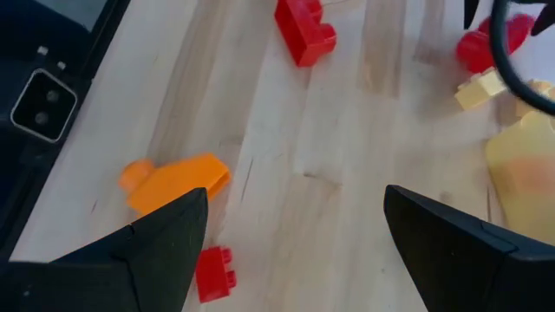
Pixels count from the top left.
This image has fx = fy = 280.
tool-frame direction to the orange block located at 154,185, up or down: down
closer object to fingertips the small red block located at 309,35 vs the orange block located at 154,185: the orange block
